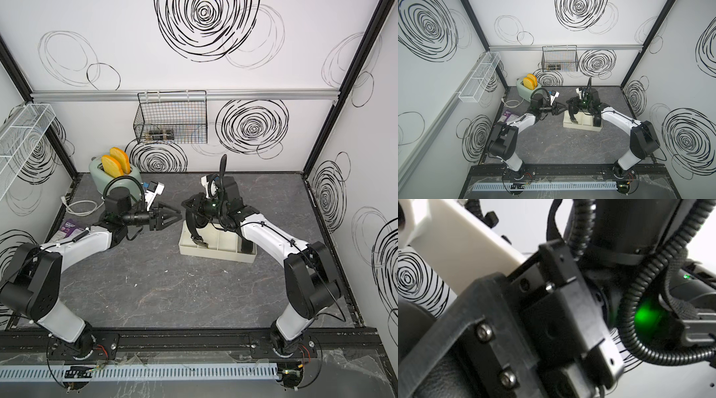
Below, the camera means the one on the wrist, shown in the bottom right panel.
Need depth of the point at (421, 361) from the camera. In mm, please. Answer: about 82 millimeters
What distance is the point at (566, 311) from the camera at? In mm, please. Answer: about 113 millimeters
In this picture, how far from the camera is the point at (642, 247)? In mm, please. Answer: about 154 millimeters
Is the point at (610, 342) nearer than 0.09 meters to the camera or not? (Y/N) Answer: N
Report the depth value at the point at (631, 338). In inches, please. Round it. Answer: about 6 inches
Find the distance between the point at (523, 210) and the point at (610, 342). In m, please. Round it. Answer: about 0.58 meters
